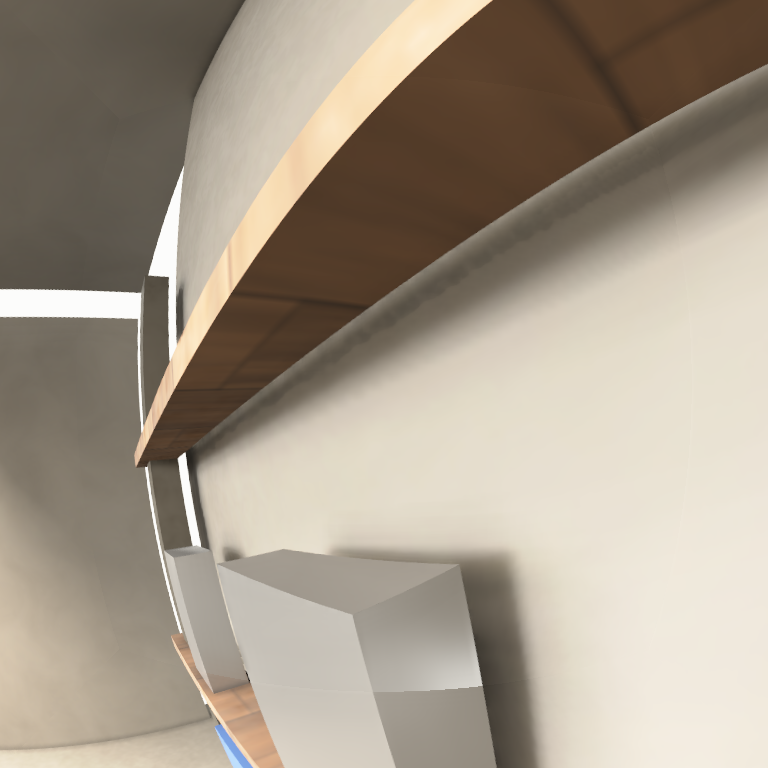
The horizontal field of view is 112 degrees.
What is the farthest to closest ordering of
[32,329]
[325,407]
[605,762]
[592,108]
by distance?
1. [32,329]
2. [325,407]
3. [605,762]
4. [592,108]

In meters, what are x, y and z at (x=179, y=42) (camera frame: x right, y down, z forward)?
(-0.572, -0.956, 0.691)

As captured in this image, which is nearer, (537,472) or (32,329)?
(537,472)

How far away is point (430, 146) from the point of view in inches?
3.61

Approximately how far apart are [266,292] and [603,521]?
0.536 feet

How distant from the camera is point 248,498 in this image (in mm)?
409

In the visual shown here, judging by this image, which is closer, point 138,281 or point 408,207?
point 408,207

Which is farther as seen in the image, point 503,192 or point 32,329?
point 32,329

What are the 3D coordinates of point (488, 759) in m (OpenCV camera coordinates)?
(0.046, 0.165, 0.111)

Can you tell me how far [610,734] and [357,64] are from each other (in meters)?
0.277

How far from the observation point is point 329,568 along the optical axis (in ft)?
0.563

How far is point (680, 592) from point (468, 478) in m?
0.111

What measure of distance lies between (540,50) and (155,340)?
71.5 centimetres

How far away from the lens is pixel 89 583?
1504mm

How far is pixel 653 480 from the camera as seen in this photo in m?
0.116

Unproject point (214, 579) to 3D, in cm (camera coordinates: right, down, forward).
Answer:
(-20.6, 23.7, 40.4)

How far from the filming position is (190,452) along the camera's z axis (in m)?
0.634

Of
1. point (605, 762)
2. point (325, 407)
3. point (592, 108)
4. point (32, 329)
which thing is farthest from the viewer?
point (32, 329)

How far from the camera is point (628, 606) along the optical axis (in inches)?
4.62

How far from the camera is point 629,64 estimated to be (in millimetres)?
62

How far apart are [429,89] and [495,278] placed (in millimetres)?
106

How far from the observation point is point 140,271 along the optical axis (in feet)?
5.574
